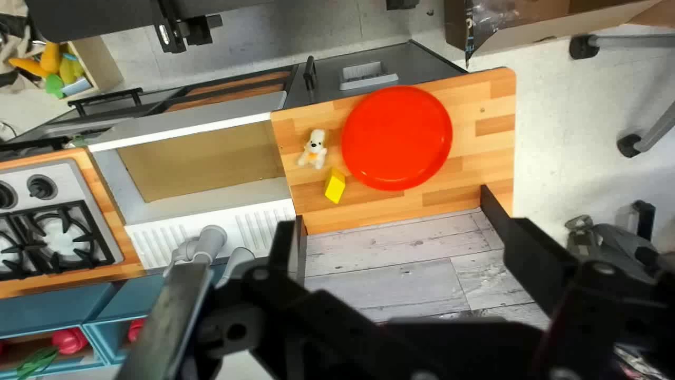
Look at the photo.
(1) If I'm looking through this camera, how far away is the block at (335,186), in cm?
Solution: About 63.4 cm.
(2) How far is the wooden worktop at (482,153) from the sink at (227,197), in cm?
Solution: 49.0 cm
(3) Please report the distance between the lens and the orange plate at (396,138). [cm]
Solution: 63.8 cm.
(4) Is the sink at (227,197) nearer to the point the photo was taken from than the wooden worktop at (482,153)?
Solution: no
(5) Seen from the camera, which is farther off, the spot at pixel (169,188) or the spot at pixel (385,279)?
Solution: Farther: the spot at pixel (169,188)
